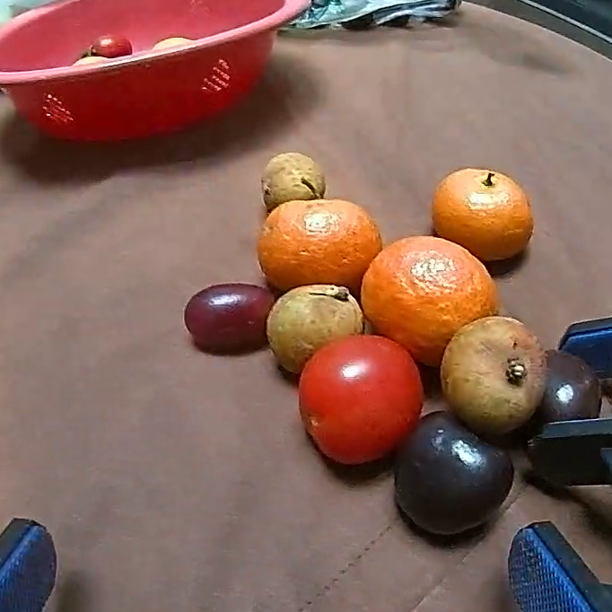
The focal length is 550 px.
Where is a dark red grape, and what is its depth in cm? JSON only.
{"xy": [225, 318], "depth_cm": 17.6}
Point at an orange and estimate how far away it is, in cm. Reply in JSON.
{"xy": [479, 208], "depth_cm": 19.1}
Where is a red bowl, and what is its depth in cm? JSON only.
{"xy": [141, 95], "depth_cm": 24.1}
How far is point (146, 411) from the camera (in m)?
0.173
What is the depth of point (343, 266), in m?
0.175
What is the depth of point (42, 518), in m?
0.150
